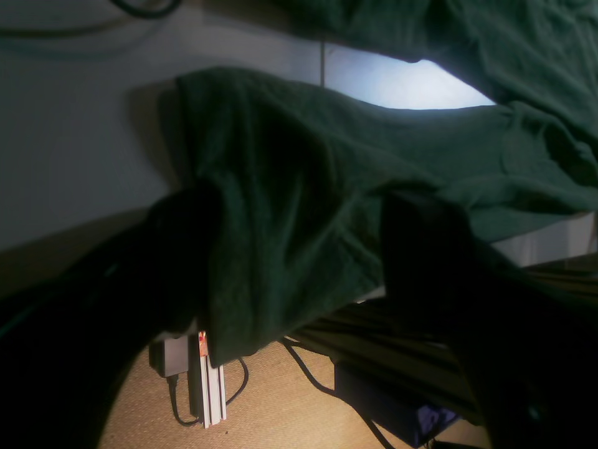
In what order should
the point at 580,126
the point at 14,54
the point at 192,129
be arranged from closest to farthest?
the point at 14,54 → the point at 192,129 → the point at 580,126

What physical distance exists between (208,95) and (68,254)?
0.212 feet

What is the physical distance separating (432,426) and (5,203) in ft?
1.17

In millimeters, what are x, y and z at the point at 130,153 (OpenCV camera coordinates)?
(-51, -21, 103)

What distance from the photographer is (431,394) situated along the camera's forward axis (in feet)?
1.01

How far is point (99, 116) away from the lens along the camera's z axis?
3.83 inches

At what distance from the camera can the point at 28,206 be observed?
0.09 m

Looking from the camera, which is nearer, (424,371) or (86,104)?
(86,104)

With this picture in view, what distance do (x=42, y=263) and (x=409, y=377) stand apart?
32.4 centimetres

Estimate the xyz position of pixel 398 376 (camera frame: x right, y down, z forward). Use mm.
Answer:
(100, 151, 333)

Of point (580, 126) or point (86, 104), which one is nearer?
point (86, 104)

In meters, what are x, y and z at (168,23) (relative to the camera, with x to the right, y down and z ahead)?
(-0.041, -0.063, 0.107)

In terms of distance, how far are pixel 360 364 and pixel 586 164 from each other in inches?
11.64

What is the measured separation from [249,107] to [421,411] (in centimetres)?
30.8

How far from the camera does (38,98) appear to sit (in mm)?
90

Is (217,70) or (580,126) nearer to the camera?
(217,70)

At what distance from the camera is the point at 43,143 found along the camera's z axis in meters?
0.09

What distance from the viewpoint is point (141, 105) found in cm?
10.4

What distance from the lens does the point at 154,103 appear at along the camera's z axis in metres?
0.11

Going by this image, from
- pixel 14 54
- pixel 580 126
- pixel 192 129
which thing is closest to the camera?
pixel 14 54

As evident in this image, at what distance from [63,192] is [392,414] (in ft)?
1.10

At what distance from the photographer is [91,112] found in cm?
9.6

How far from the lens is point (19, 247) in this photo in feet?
0.30
